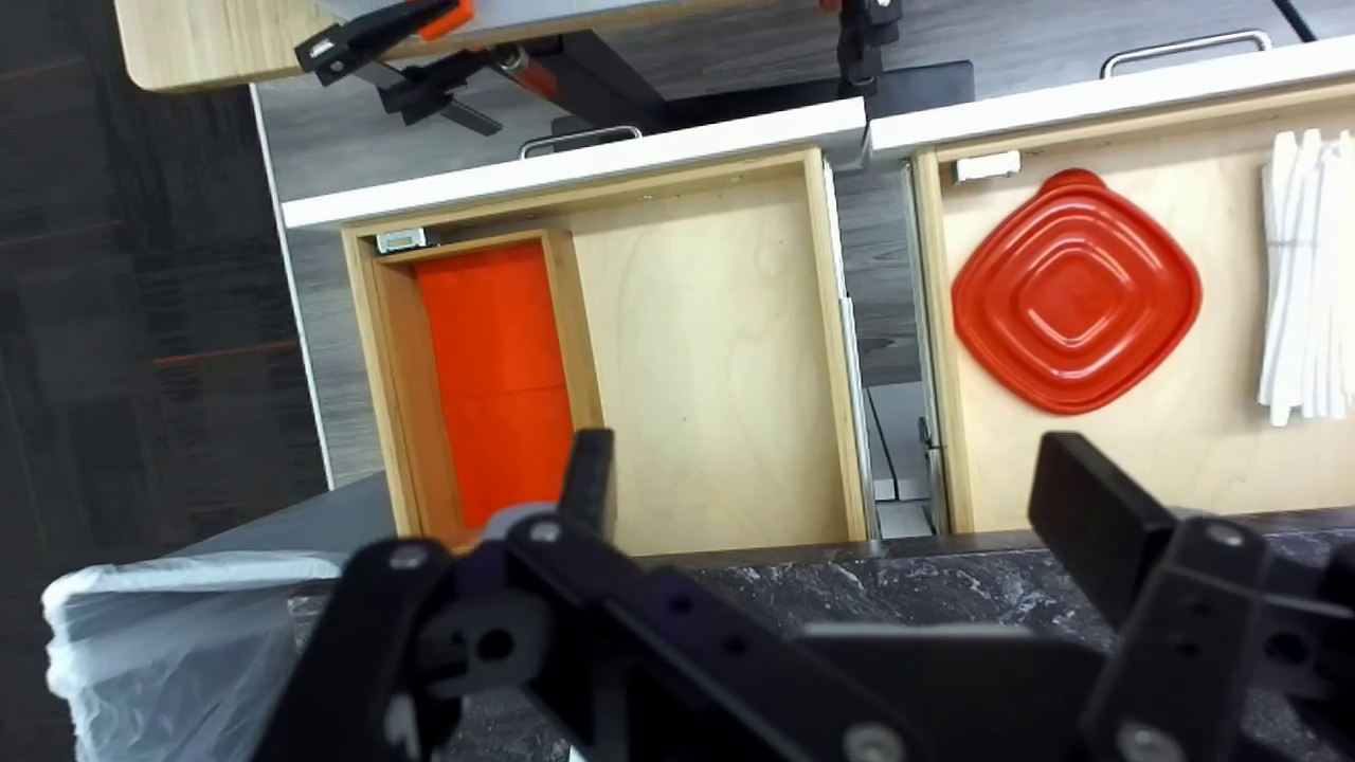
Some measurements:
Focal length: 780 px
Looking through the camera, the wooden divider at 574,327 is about 650 millimeters away.
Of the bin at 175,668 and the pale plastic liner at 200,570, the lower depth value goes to the pale plastic liner.
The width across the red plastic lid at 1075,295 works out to 162 millimeters.
